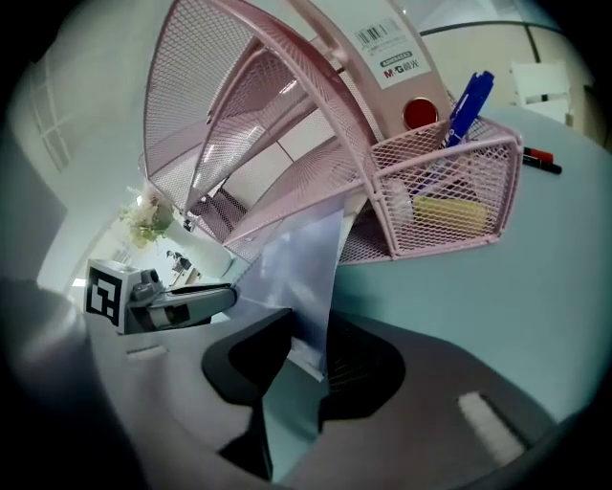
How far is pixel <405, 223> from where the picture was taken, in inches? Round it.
4 in.
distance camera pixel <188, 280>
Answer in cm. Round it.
107 cm.
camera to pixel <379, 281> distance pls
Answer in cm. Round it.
12 cm.
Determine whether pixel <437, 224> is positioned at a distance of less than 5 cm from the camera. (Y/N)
N.
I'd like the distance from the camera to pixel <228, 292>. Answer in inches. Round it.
6 in.
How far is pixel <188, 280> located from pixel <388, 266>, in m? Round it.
1.54 m.
